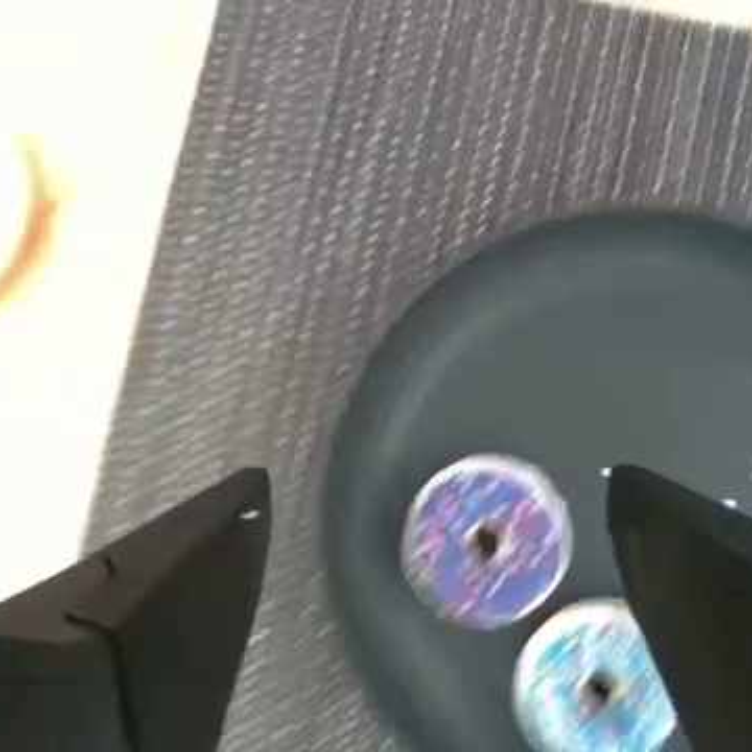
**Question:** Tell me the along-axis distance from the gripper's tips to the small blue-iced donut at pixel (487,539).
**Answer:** About 0.081 meters, forward only.

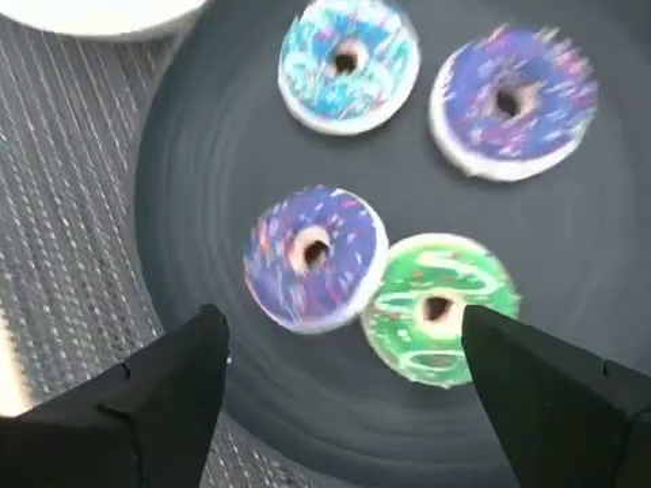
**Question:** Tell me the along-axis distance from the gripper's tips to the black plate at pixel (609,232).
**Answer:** About 0.042 meters, forward only.

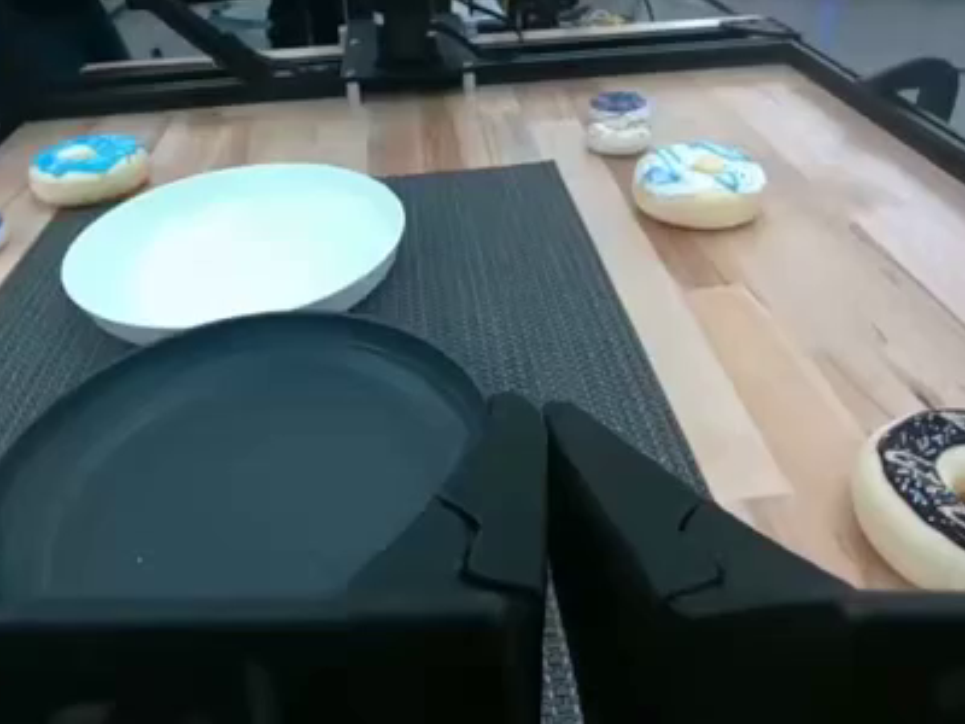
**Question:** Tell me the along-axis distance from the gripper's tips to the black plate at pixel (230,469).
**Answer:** About 0.178 meters, forward only.

